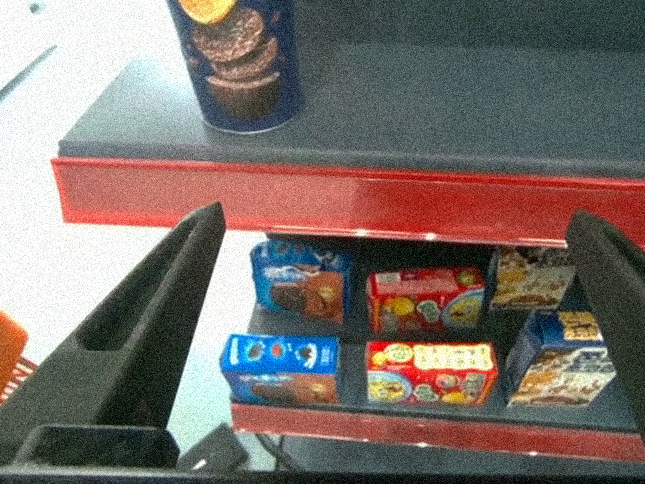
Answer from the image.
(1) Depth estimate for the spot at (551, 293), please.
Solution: 569 mm
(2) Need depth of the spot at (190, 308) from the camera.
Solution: 107 mm
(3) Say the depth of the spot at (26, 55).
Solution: 2084 mm
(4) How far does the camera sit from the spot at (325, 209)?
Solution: 246 mm
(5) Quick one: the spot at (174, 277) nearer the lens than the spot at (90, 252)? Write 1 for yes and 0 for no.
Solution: 1
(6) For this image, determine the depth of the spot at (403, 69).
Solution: 298 mm
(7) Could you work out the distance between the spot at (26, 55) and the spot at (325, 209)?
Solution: 2408 mm
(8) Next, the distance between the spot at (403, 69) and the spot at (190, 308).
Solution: 249 mm
